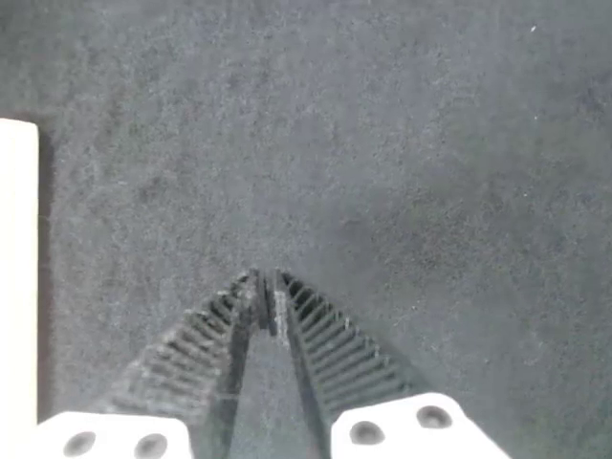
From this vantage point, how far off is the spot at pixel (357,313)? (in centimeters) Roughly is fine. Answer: 17
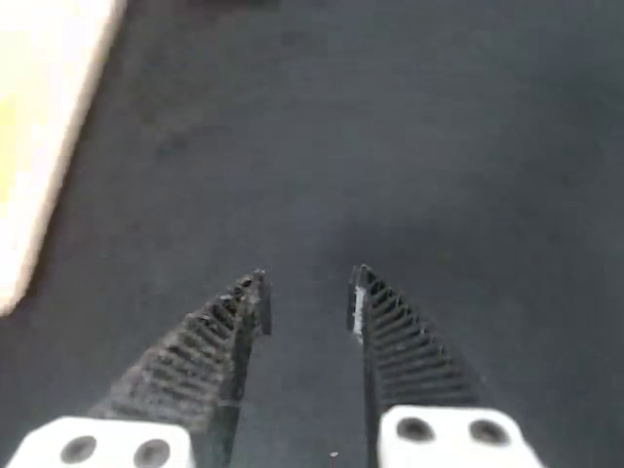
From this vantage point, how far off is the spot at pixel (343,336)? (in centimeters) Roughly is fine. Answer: 18
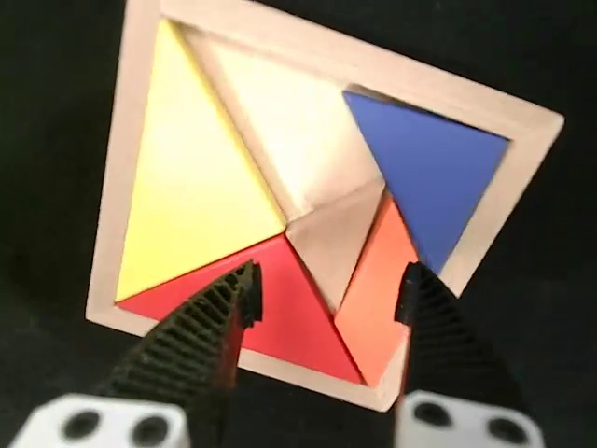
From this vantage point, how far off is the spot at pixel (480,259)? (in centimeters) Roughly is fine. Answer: 15
